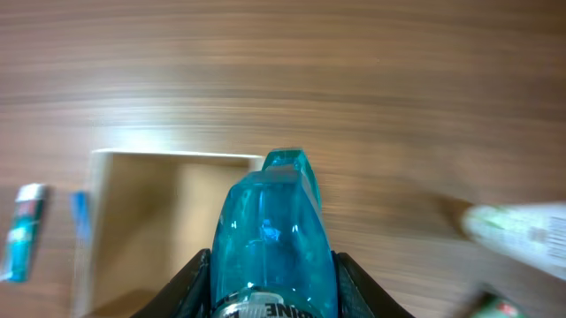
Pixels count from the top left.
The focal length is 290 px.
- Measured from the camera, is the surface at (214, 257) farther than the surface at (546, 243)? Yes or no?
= No.
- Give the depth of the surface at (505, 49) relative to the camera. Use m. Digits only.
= 0.382
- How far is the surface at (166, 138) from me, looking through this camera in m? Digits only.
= 0.420
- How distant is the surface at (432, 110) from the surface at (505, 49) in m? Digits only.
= 0.129
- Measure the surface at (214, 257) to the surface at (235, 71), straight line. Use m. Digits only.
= 0.376
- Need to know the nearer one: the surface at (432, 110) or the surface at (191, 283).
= surface at (191, 283)
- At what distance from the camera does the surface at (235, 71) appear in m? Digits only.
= 0.422
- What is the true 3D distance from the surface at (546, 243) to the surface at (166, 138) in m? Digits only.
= 0.435
